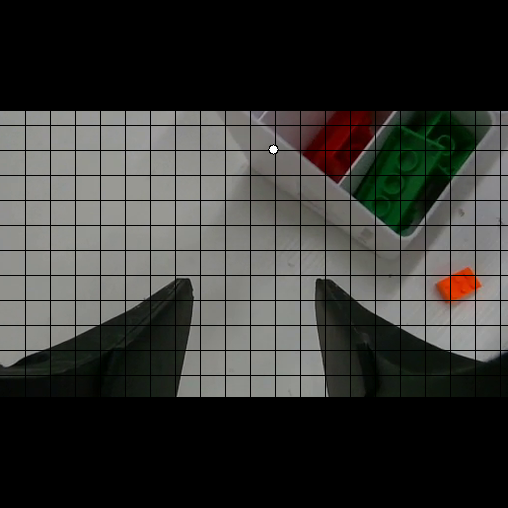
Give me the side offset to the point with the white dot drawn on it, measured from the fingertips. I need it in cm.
Right: 1.1 centimetres
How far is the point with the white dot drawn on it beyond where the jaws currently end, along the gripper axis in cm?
10.2 centimetres
